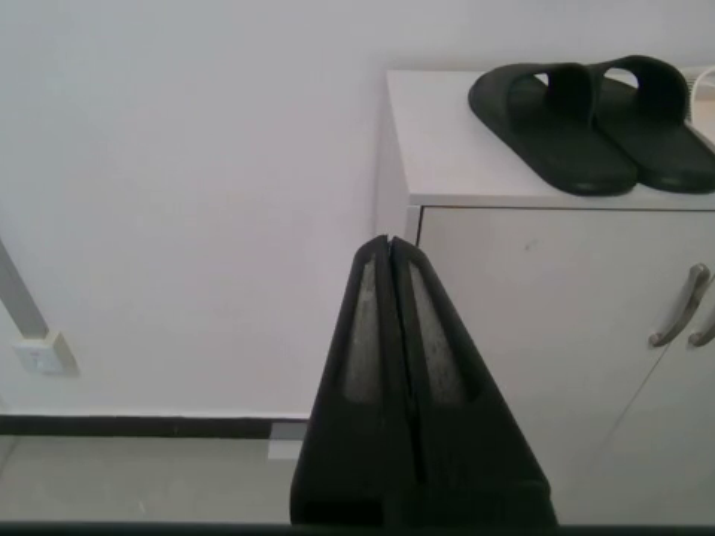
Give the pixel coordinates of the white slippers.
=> white slippers not found
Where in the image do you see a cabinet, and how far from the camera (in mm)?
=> x=590, y=320, 372 mm
